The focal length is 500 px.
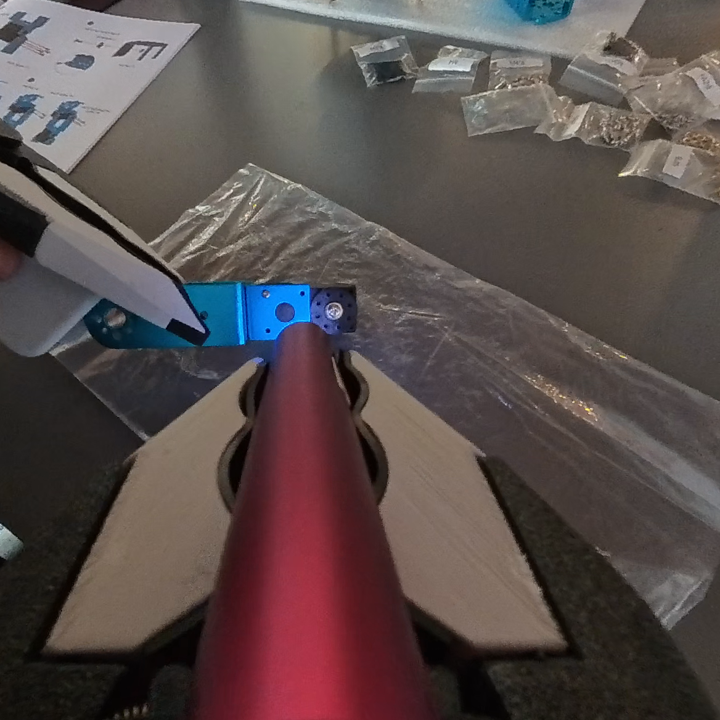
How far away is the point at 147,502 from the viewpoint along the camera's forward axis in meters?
0.079

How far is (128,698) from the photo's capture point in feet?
0.178

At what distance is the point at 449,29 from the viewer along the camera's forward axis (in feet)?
1.347

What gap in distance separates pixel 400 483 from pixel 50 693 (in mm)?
59

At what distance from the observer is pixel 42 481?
0.207 metres

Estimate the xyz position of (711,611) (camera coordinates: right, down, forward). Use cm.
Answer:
(12.2, 9.0, 18.1)

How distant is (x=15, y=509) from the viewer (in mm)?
200

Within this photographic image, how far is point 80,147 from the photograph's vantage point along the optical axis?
0.348 m

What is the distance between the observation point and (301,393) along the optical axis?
0.095m

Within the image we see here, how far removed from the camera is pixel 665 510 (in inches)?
7.97

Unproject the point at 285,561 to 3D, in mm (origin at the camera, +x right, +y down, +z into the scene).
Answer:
(-9, 22, 51)

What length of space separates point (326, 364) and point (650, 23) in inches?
17.00

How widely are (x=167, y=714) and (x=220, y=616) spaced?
1.5 centimetres

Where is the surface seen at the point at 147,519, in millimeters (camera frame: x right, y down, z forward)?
(-35, 26, 76)

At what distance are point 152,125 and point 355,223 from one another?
183 mm

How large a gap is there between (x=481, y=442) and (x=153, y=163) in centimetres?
28.2

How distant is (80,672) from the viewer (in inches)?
2.10
